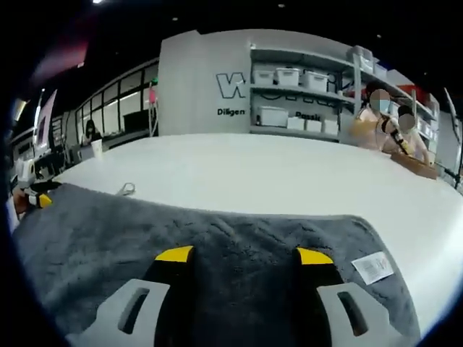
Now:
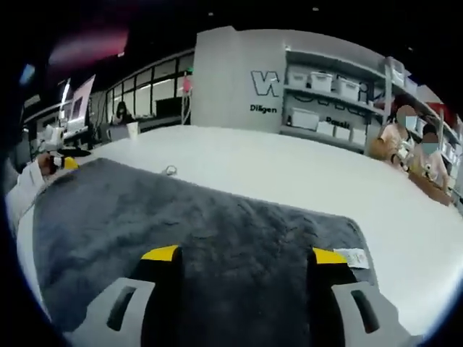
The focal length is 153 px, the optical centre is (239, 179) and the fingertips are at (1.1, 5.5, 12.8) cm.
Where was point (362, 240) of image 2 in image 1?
[376, 239]
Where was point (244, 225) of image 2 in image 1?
[222, 251]
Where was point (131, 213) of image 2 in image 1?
[82, 251]
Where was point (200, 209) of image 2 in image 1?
[160, 238]
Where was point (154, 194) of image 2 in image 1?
[108, 222]
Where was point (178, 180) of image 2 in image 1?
[134, 201]
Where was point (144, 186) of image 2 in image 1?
[99, 213]
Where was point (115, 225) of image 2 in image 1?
[68, 267]
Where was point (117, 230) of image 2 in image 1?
[70, 275]
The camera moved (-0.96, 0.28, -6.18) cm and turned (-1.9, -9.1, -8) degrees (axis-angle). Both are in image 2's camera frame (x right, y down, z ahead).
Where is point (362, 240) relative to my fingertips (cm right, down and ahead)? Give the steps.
In image 1: (376, 239)
Lens distortion: too large to triangulate
Depth by eye ≈ 14.8 cm
Right of the camera ≈ 16.8 cm
Down from the camera ≈ 8.3 cm
From the fingertips = (right, down, depth) − fingertips = (16.8, 8.3, 14.8) − (1.1, 5.5, 12.8) = (15.7, 2.8, 2.0) cm
Between the fingers? no
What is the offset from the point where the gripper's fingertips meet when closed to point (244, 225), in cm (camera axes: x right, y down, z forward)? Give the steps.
In image 1: (222, 251)
Lens distortion: too large to triangulate
Depth by eye ≈ 18.3 cm
Right of the camera = (x − centre x) × depth / focal length = (244 − 239) × 18.3 / 153 = 0.6 cm
Down from the camera = (y − centre y) × depth / focal length = (225 − 179) × 18.3 / 153 = 5.5 cm
From the fingertips = (right, down, depth) − fingertips = (0.6, 5.5, 18.3) − (1.1, 5.5, 12.8) = (-0.5, 0.0, 5.5) cm
Between the fingers? no
